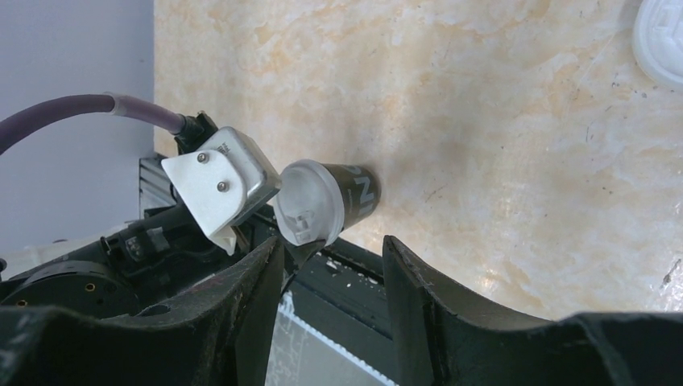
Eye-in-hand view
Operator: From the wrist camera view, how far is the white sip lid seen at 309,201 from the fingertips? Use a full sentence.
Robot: The white sip lid seen at 309,201 lies roughly 193 millimeters from the fingertips.
